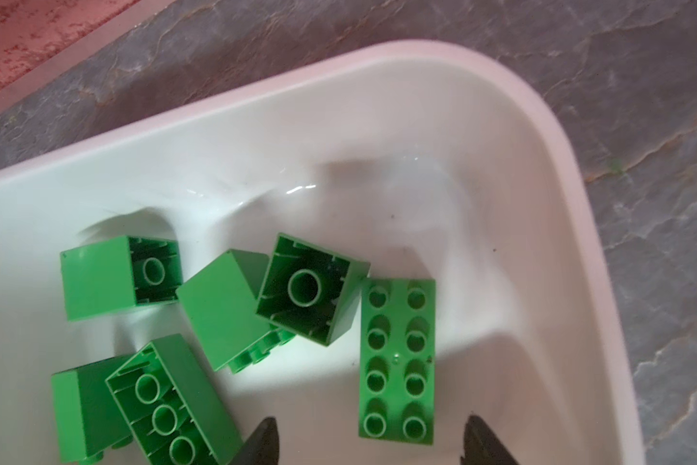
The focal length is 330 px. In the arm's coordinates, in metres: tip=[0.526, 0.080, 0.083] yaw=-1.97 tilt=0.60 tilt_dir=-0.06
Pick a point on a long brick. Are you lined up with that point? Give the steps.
Long brick: pixel (396, 361)
Going straight down, the gripper lands at: (384, 392)
Gap right in the image ≈ 0.005 m
Gap up in the image ≈ 0.012 m
Image right, in the arm's axes = (cos(yaw), sin(yaw)) = (cos(-1.97), sin(-1.97)) = (-0.389, -0.921)
Image up, in the arm's axes = (-sin(yaw), cos(yaw)) = (0.921, -0.389)
Move = gap right × image right + gap up × image up = 0.005 × (-0.389, -0.921) + 0.012 × (0.921, -0.389) = (0.009, -0.009) m
Goal = tip + move = (0.526, 0.080) + (0.009, -0.009) = (0.535, 0.071) m
Distance to move = √(0.009² + (-0.009)²) = 0.013 m
Lined up (within 0.02 m)? 0.013 < 0.02, so yes
